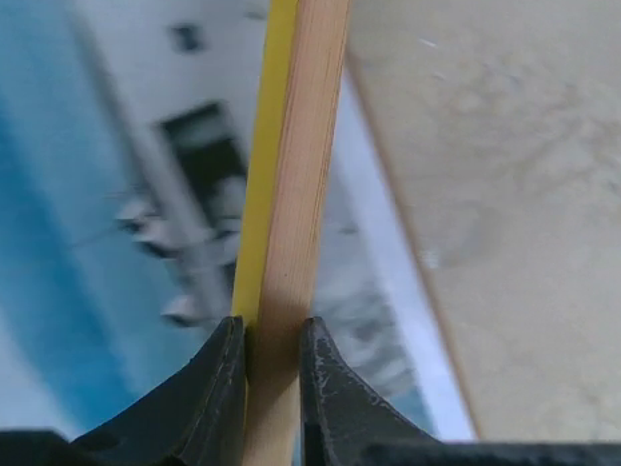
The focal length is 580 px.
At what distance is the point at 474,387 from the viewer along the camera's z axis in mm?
239

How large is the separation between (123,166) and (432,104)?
0.378 ft

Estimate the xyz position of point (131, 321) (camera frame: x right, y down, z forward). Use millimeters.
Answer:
(-58, 29, 186)

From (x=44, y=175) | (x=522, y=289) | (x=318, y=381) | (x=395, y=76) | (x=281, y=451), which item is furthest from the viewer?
(x=522, y=289)

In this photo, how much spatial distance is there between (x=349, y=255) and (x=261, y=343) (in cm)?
8.0

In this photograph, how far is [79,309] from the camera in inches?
7.12

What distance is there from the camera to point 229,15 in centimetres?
18.6

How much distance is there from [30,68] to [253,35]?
0.070m

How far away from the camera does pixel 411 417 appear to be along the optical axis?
225 mm

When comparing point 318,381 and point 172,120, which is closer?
point 318,381

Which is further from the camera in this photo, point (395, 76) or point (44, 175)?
point (395, 76)

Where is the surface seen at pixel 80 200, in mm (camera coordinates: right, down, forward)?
(-71, -10, 178)

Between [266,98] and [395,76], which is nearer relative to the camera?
[266,98]

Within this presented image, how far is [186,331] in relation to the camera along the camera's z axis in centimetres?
19.3

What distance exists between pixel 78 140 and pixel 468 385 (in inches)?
6.92

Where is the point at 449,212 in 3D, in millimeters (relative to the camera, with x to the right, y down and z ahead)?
(54, -8, 226)

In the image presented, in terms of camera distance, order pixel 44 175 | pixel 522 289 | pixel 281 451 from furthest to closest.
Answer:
pixel 522 289
pixel 44 175
pixel 281 451

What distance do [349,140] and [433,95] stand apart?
4.1cm

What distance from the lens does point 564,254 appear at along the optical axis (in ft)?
0.811

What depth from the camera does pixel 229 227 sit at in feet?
0.636

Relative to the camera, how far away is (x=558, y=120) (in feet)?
0.782

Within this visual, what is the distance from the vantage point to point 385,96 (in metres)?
0.211

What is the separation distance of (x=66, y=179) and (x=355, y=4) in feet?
0.379
